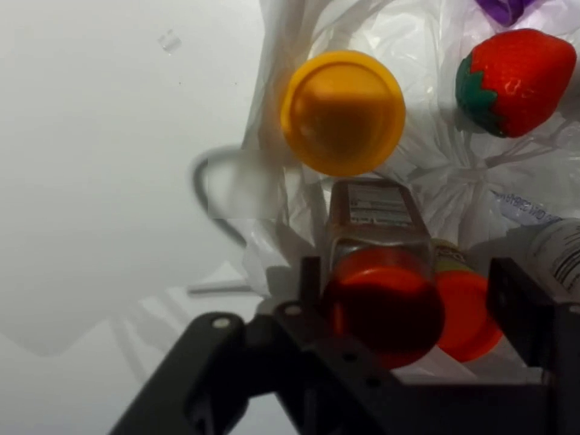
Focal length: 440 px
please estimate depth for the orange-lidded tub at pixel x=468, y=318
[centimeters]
Roughly 20.2 centimeters.
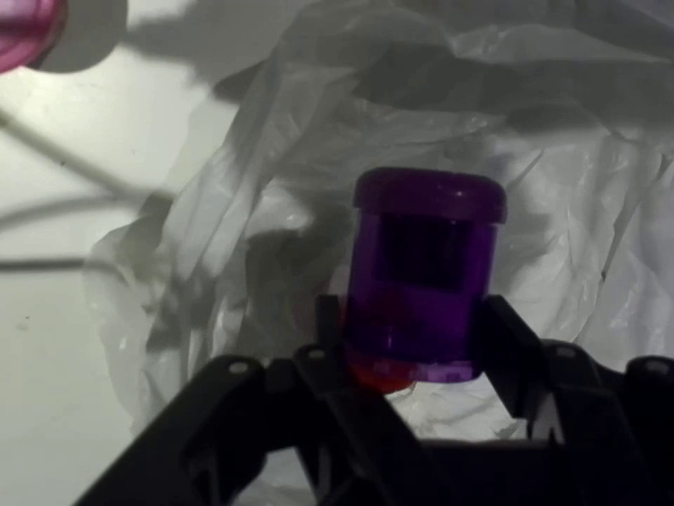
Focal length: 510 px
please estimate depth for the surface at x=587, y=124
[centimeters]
Roughly 23.7 centimeters.
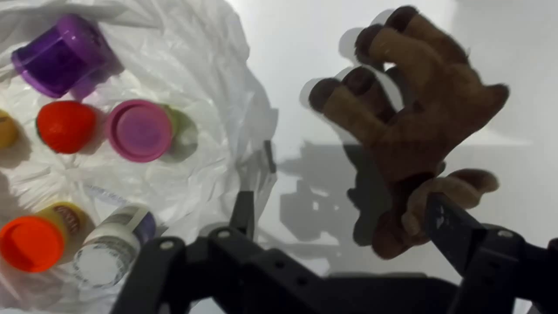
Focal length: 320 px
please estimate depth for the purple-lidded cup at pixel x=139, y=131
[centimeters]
Roughly 26.0 centimeters.
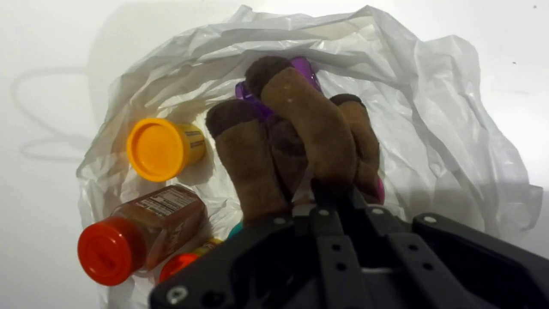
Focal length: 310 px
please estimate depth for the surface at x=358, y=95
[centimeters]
Roughly 24.7 centimeters.
